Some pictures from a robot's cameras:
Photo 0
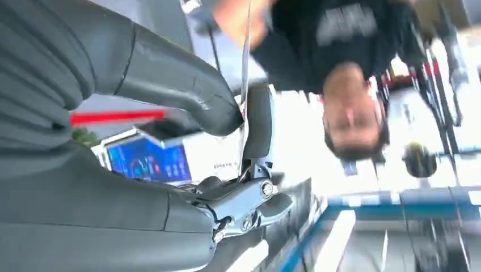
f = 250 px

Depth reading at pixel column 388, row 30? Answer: Roughly 774 millimetres.
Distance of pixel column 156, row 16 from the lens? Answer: It's 1256 millimetres away.
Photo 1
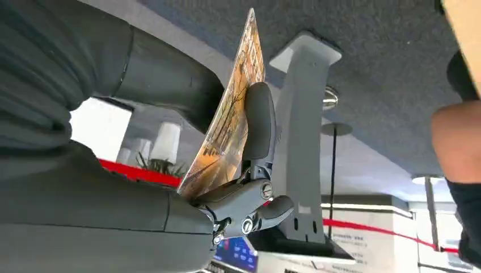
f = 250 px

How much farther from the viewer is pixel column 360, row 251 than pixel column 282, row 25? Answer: 3110 millimetres, approximately.
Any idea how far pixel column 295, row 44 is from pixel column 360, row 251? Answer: About 4364 millimetres.
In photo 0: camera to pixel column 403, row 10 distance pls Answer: It's roughly 750 millimetres from the lens.
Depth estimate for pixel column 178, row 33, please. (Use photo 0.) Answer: It's roughly 1345 millimetres from the lens.
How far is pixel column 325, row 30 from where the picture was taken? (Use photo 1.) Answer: It's 1207 millimetres away.
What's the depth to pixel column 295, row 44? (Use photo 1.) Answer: Close to 1270 millimetres.
